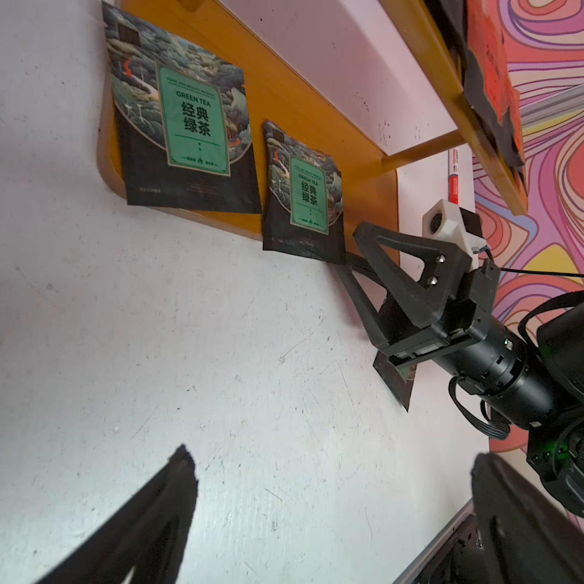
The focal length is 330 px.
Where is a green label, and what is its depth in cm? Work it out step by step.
Position in the image: (191, 100)
Edge pixels: (163, 123), (223, 117)
Size in pixels = √((223 − 163)² + (123 − 117)²) = 60 px
Actual size ≈ 3.5 cm
Distance = focal length × actual size / size in pixels = 330 × 3.5 / 60 = 19.2 cm
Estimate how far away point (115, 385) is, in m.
0.153
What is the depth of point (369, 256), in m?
0.234
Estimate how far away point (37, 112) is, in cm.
13.9
